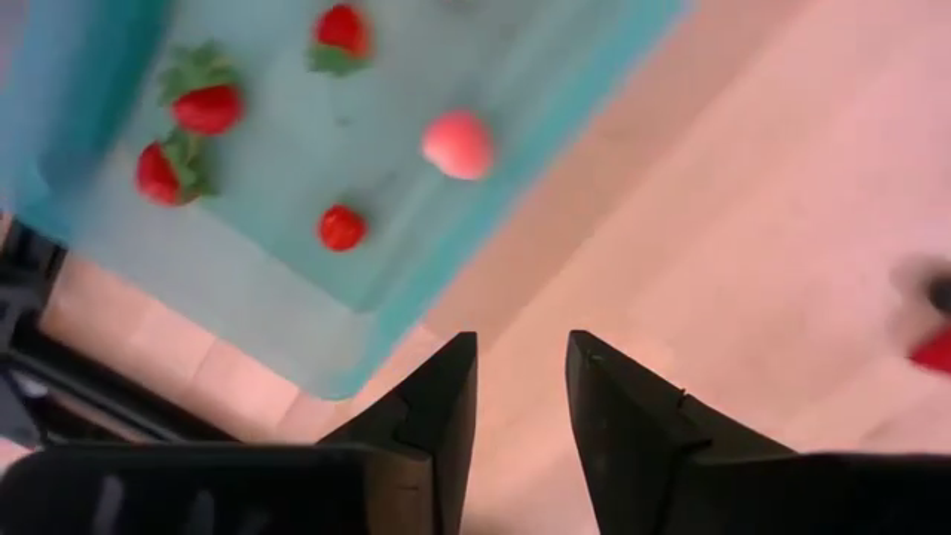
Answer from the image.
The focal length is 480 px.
1. If the pale pink fruit near [456, 138] were shoved sideways into the small red strawberry near [170, 177], which side of the pale pink fruit near [456, 138] would take the hit, right or left, as the camera sees it?
A. left
B. right
A
2. If the small red fruit near [342, 229] were moved slightly rightward in the frame, would it get farther from the small red strawberry near [170, 177] in the image?
A. no
B. yes
B
